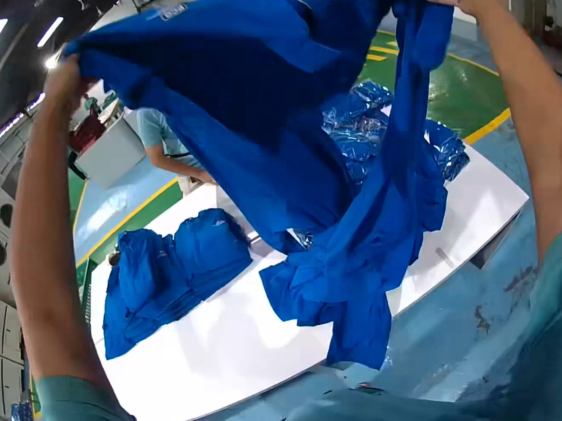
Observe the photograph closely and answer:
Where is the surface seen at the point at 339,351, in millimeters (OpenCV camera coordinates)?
(202, 491, 793)

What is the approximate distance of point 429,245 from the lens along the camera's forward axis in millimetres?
872

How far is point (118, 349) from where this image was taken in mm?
1061

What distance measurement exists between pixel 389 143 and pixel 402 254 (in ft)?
1.040

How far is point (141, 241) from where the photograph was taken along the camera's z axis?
99.7 cm

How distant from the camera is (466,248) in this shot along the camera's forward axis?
31.70 inches

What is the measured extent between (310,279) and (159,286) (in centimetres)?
58.8

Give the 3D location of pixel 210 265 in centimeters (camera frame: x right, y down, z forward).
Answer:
(-27.8, 21.0, 98.1)

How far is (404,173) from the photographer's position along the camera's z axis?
0.544 meters

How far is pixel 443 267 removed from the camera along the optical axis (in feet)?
2.592

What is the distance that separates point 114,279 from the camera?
106.6 centimetres

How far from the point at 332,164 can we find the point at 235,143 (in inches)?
10.52

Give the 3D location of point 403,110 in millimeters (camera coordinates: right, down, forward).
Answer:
(230, -200, 436)

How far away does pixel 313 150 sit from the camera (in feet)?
2.130

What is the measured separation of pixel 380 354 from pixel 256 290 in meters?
0.535

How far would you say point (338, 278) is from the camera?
2.495 feet
